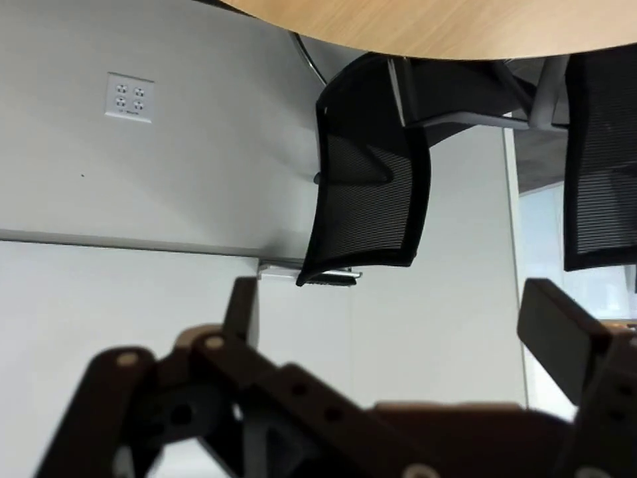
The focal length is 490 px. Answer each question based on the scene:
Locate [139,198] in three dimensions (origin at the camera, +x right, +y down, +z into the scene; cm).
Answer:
(-47.0, -10.7, 125.8)

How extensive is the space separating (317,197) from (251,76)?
41.9 cm

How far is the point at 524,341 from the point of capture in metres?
0.160

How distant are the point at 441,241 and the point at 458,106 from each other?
816mm

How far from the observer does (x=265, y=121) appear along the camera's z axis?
4.834 ft

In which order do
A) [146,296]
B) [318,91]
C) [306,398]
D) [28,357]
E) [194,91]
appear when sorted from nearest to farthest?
1. [306,398]
2. [28,357]
3. [146,296]
4. [194,91]
5. [318,91]

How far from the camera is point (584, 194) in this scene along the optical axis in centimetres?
114.3

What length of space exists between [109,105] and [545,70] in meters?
1.046

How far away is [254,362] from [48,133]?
1.287 m

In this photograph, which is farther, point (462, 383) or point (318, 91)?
point (462, 383)

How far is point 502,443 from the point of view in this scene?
0.289 feet

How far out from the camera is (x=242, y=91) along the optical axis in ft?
4.771

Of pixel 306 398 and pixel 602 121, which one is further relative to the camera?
pixel 602 121

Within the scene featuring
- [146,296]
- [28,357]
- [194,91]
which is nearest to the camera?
[28,357]

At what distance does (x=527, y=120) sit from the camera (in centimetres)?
110.1

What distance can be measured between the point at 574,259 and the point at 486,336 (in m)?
0.765

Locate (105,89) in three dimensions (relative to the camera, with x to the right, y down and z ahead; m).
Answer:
(-0.563, -0.395, 1.261)

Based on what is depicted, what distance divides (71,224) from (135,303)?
248 mm

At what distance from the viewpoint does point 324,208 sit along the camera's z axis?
1389mm

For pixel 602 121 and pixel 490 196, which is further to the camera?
pixel 490 196

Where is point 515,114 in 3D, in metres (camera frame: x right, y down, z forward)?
(0.460, -0.291, 1.164)

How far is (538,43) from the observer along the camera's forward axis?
1.958 ft

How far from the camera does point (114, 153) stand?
4.090 feet
